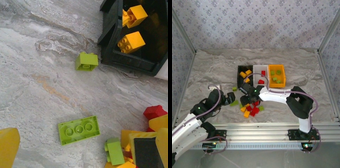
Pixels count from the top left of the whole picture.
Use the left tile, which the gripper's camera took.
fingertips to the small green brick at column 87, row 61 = 15 centimeters
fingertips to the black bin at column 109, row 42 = 19 centimeters
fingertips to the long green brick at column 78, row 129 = 13 centimeters
